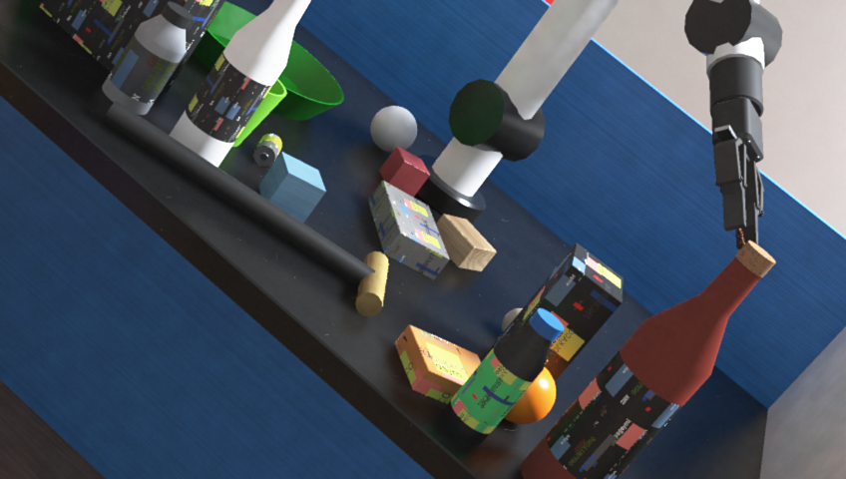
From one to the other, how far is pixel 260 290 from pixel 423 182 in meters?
0.520

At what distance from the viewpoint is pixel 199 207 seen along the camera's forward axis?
1139 millimetres

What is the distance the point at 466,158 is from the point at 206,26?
437 mm

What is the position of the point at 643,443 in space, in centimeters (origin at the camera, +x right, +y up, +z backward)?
(20.1, -18.5, -106.1)

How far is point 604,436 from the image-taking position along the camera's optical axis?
3.452 feet

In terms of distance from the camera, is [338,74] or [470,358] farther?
[338,74]

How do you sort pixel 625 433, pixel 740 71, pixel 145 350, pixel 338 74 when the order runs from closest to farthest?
pixel 625 433 < pixel 740 71 < pixel 338 74 < pixel 145 350

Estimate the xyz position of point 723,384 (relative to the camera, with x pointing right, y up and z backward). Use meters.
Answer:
(0.459, -0.221, -1.780)

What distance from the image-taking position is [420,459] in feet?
3.461

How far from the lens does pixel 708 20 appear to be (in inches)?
58.71

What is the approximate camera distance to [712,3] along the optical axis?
149.2 centimetres

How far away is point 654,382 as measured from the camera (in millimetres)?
1030

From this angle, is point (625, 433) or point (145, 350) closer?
point (625, 433)

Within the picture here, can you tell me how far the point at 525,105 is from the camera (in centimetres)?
156.0

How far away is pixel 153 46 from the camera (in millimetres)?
1194

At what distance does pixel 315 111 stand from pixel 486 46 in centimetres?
44.5

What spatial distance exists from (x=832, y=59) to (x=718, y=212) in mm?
3574

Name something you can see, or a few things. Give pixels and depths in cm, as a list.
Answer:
- block (464,243): 146.0 cm
- box (407,231): 135.0 cm
